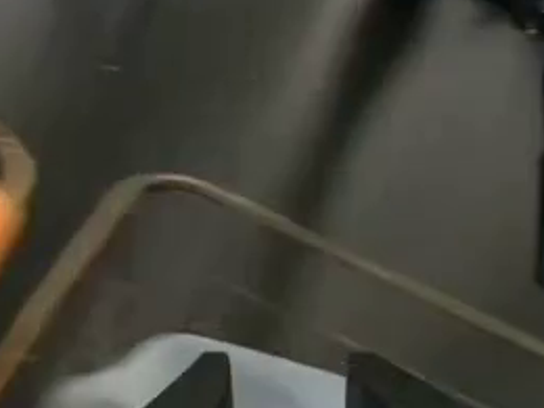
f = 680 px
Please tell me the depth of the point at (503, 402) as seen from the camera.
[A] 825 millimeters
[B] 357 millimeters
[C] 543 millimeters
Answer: B
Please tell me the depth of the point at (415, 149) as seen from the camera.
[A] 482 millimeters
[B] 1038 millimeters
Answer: A
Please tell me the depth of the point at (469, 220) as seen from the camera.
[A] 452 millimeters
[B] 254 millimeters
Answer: A
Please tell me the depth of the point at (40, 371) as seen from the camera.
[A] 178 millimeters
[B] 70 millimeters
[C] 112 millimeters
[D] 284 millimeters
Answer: D
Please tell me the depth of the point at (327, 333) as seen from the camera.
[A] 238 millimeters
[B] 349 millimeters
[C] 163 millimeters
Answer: B
